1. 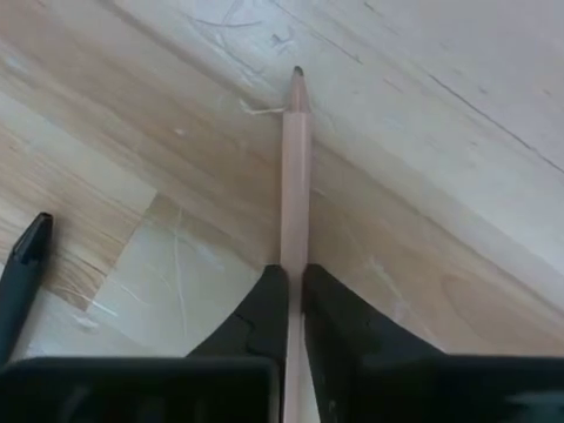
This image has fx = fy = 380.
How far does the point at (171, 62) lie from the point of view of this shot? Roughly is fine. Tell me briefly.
The point at (171, 62) sits about 3 inches away.

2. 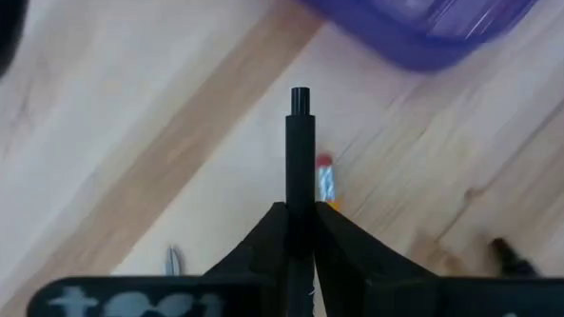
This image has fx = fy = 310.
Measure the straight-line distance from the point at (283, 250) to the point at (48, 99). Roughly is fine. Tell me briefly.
Around 6 inches.

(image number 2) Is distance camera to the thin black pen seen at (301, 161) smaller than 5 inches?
Yes.

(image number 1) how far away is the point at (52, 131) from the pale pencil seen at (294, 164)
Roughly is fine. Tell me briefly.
About 2 inches apart.

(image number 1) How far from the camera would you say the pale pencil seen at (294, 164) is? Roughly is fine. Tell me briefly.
It's 4 inches away.

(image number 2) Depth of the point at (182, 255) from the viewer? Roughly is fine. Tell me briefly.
It's roughly 5 inches from the lens.

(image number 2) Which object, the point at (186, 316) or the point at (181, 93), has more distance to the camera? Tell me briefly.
The point at (181, 93), it's more distant.

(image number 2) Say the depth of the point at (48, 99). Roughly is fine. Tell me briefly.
Its depth is about 6 inches.

